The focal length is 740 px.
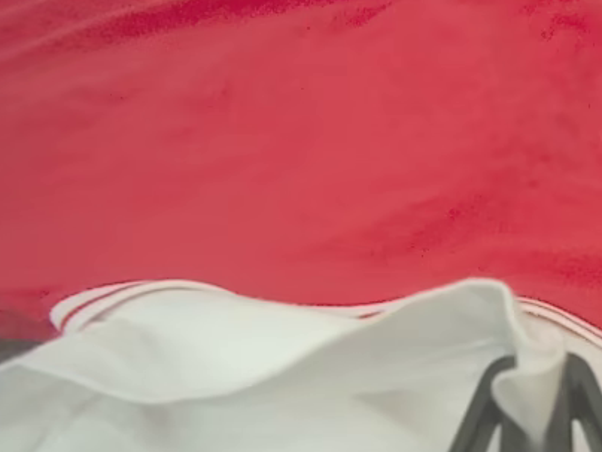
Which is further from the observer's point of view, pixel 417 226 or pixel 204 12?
pixel 204 12

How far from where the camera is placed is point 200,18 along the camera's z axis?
0.379m

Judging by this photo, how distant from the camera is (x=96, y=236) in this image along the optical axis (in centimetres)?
28.6

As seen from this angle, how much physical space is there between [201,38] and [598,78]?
173mm

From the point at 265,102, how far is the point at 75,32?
0.100 meters

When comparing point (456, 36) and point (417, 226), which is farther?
point (456, 36)

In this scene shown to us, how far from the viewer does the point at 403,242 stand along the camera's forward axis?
24.5 centimetres

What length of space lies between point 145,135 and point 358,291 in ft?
0.418

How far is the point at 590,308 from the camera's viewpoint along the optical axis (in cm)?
20.7

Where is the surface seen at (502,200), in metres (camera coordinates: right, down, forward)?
(0.067, -0.011, 0.251)

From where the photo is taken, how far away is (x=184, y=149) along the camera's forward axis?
313 mm

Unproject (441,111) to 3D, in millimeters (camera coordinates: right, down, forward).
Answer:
(53, -45, 293)

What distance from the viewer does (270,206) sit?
0.277 metres

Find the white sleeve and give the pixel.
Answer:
(264, 409)

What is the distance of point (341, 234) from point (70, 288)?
8.3 cm

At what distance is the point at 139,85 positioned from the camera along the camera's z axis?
348 mm

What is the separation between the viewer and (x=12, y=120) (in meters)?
0.346
